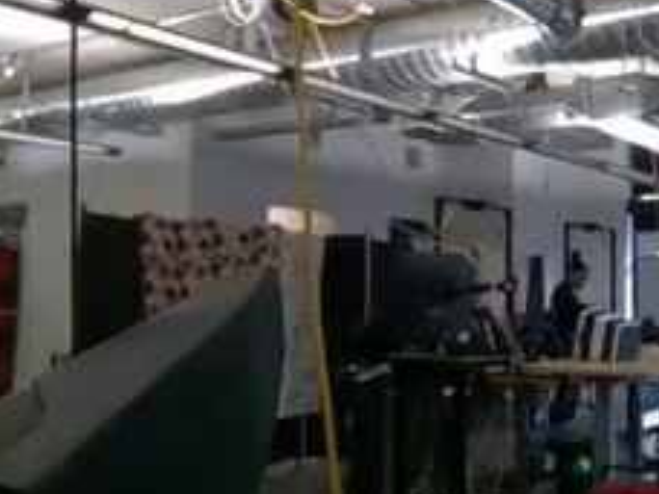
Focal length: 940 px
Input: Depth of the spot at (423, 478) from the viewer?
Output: Estimated at 4.51 meters.
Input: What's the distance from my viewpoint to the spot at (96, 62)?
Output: It's about 5.24 meters away.
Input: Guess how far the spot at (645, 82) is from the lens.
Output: Approximately 4.72 meters.
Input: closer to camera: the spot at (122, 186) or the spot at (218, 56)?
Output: The spot at (218, 56) is nearer the lens.
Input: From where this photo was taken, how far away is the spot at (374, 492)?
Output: The depth is 3.56 meters.
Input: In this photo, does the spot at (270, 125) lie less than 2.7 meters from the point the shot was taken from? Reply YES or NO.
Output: NO
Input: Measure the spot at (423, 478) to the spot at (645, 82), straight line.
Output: Roughly 2.31 meters in a straight line.
